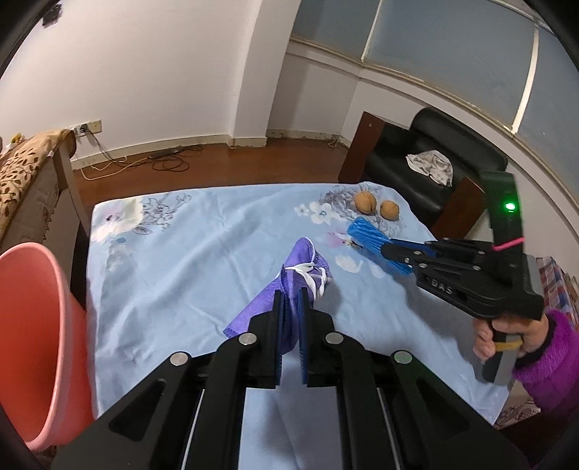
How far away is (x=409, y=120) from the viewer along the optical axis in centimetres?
154.3

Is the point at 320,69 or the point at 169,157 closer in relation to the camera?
the point at 169,157

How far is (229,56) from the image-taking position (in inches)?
43.37

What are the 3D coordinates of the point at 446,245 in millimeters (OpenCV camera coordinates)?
(164, 8, 192)

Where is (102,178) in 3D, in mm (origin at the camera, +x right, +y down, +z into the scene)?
(-1171, -371, 983)

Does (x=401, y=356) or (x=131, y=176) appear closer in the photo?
(x=401, y=356)

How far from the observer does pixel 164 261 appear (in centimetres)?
20.1

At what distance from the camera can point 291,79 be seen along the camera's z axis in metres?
1.543

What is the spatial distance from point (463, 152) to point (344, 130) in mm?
1416

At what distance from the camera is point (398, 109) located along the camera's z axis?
1592 mm

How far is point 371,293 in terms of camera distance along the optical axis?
0.783 feet

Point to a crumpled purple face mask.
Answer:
(289, 289)

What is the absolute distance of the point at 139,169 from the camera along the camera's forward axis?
111.8cm

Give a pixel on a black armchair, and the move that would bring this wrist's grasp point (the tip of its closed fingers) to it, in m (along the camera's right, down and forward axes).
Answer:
(398, 176), offset (0.573, -0.363, 0.920)

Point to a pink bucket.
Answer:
(36, 343)

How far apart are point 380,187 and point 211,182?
3.388 feet

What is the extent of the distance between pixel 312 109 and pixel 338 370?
7.288 ft

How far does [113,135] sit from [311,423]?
1.740m

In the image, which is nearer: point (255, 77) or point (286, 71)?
point (255, 77)

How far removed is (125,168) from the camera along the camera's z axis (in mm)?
1095
